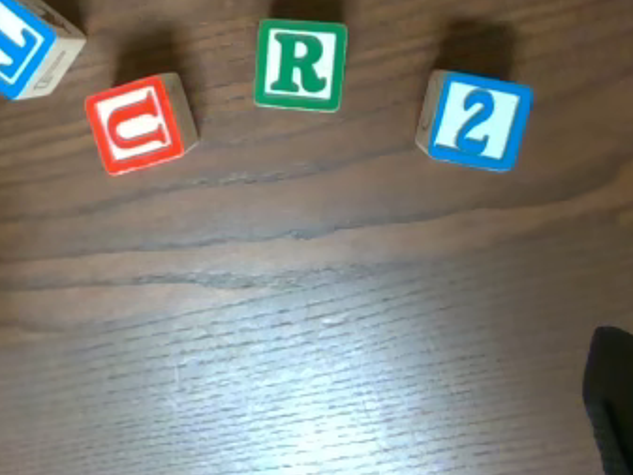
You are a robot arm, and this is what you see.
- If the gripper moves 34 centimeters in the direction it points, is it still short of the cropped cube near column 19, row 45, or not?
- no
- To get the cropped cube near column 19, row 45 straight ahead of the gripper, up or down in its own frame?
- up
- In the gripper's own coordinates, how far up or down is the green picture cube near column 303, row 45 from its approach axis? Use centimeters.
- up by 2.5 centimeters
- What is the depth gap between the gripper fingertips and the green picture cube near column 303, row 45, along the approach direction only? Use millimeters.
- approx. 135 millimeters
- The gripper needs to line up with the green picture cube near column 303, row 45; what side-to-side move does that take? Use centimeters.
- right by 1.6 centimeters
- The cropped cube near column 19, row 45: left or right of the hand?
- left
